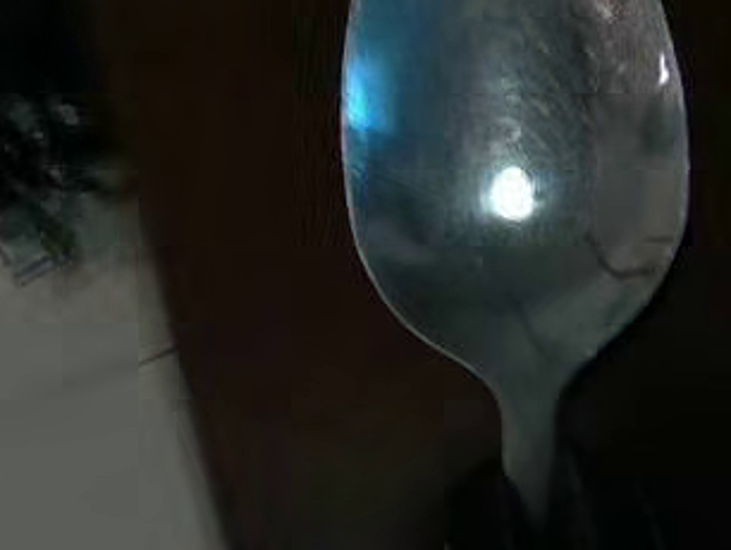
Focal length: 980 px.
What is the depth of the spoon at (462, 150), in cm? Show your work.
Real size ~ 3.9 cm
Edge pixels: (341, 157), (687, 138)
Apparent size = sqrt((687 - 341)**2 + (157 - 138)**2) = 347 px
Distance = focal length * real size / apparent size = 980 * 3.9 / 347 = 11.0 cm
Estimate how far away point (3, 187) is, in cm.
76.9
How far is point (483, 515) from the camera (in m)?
0.088
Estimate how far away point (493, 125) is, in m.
0.108
